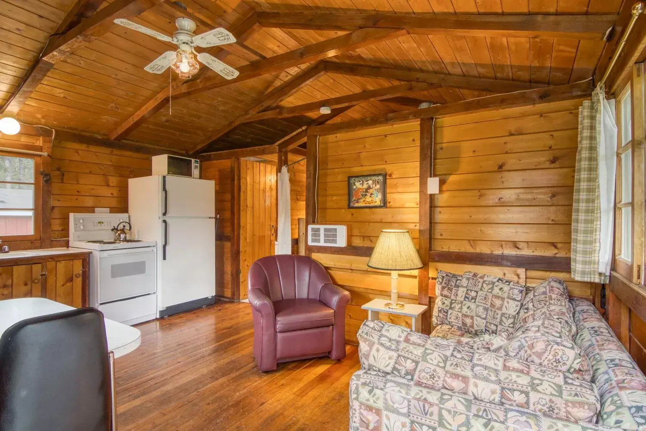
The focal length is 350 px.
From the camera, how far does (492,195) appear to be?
2996 millimetres

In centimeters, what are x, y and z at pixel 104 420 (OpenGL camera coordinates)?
(-74, -69, -119)

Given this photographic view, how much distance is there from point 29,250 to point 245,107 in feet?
9.69

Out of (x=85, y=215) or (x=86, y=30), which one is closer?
(x=86, y=30)

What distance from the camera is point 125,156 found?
479cm

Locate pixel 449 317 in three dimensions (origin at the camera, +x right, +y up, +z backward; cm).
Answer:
(96, -77, -265)

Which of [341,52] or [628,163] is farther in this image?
[341,52]

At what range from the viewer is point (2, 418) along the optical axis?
973 millimetres

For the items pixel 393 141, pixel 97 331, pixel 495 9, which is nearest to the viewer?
pixel 97 331

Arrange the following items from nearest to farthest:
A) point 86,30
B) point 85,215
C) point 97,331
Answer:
1. point 97,331
2. point 86,30
3. point 85,215

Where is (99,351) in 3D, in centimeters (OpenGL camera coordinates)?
(-73, -44, -114)

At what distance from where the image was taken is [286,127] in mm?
5422

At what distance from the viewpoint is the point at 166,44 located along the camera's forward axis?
10.9 feet

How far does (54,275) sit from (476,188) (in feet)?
13.7

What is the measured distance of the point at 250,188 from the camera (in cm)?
555

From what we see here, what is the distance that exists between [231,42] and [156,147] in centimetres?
345

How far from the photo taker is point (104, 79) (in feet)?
11.8

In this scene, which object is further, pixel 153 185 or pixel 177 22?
pixel 153 185

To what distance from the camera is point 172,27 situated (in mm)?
3145

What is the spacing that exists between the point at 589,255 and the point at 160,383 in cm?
318

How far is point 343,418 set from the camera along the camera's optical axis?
2.24 m

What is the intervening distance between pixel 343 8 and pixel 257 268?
229cm

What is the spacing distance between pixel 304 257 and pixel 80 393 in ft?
8.70
